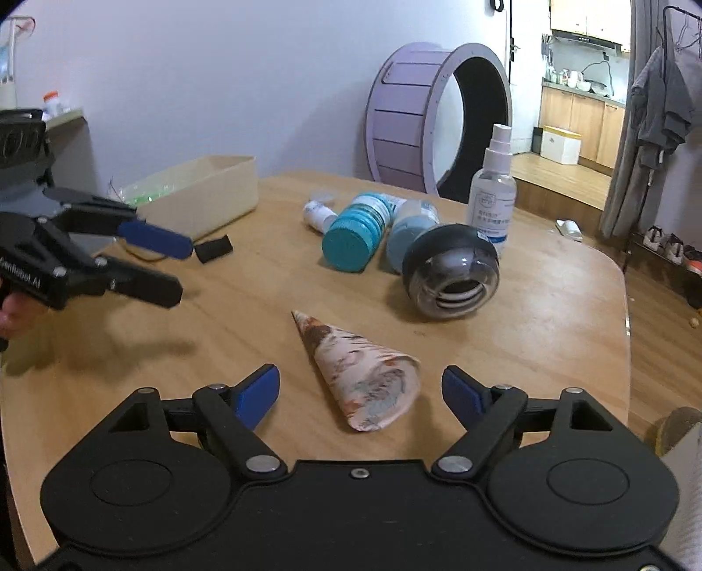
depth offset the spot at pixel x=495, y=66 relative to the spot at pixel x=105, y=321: 853 millimetres.
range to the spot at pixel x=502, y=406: 87 millimetres.
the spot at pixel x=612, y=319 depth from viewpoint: 233 millimetres.
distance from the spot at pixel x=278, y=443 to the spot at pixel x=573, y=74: 3853 millimetres.
